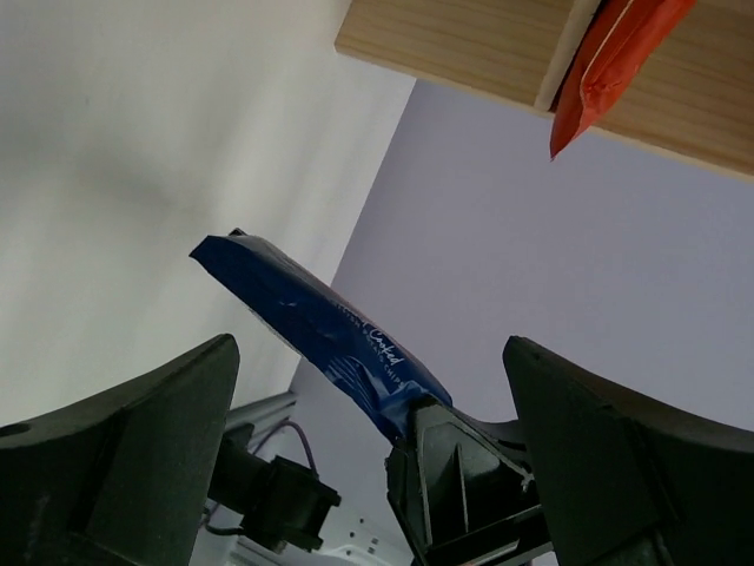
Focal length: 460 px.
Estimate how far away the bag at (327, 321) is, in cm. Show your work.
Real size: about 2.7 cm
Edge pixels: (299, 352), (346, 302)
Apparent size = sqrt((346 - 299)^2 + (352 - 302)^2) = 69 px
Distance = focal length * real size / apparent size = 460 * 2.7 / 69 = 18.0 cm
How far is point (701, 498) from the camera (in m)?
0.060
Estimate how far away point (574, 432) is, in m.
0.098
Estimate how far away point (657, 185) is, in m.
0.804
